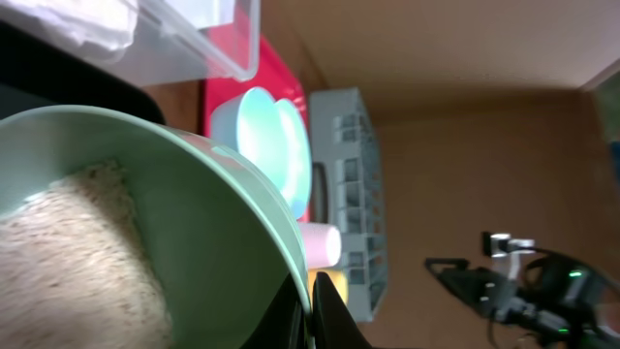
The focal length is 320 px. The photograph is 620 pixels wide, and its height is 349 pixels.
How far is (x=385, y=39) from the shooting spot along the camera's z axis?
66.6 cm

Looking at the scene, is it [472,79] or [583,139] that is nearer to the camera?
[472,79]

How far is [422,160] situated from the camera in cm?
110.1

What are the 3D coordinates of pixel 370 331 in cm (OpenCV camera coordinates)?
(20.6, 53.9, 108.5)

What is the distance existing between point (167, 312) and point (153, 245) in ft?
0.10

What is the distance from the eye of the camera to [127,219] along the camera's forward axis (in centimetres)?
13.0

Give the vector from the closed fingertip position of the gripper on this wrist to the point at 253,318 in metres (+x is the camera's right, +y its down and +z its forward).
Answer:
(-0.023, 0.025, 0.033)

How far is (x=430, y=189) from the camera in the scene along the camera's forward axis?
1081mm

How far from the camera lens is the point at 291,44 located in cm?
59.8

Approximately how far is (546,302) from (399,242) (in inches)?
24.95

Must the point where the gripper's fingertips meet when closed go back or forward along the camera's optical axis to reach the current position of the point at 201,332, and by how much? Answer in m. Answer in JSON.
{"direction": "forward", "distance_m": 0.042}

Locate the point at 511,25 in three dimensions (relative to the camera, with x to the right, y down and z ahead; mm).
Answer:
(407, -305, 633)

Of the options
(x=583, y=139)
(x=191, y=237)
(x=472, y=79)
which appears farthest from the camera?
(x=583, y=139)

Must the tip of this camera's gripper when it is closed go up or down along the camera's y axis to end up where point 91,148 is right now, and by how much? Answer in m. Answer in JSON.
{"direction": "up", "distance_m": 0.043}

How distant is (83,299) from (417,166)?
3.574 feet

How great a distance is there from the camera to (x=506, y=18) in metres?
0.61

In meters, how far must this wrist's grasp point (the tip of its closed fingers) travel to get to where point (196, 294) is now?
0.07

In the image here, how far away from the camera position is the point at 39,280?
11.0cm

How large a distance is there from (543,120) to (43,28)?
1.23 m

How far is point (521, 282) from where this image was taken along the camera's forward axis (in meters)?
0.47

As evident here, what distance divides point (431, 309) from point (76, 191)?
3.715ft

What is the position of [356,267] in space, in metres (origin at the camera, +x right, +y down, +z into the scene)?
(0.088, 0.174, 0.600)

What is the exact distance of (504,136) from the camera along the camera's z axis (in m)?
1.03

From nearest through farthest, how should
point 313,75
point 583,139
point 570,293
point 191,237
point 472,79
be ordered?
point 191,237 < point 570,293 < point 313,75 < point 472,79 < point 583,139

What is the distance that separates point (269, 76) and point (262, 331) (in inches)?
18.14

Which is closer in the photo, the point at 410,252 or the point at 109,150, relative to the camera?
the point at 109,150

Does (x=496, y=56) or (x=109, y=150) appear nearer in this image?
(x=109, y=150)
